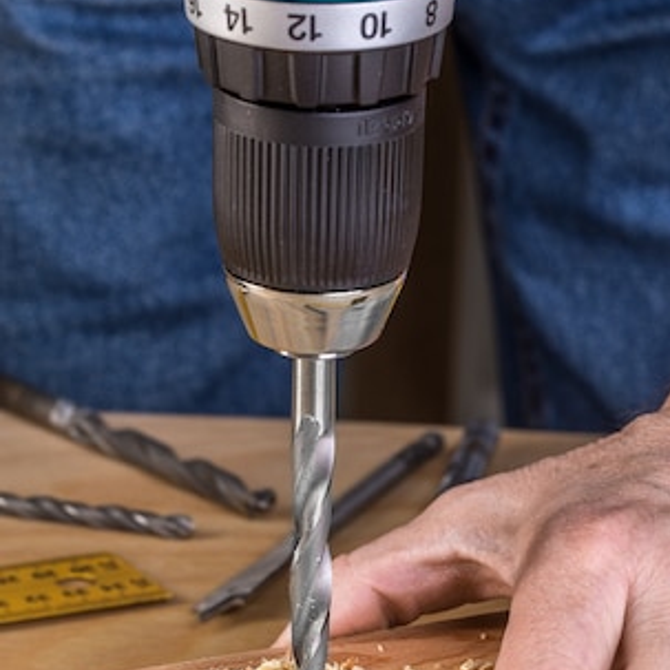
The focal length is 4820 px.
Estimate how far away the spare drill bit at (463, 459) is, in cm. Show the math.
Opposite edges: (473, 422), (444, 493)
True span ≈ 2.2 cm
Apparent span = √((473 - 444)² + (493 - 422)²) = 77 px
Depth = focal length · true span / apparent span = 4820 · 2.2 / 77 = 137.7 cm
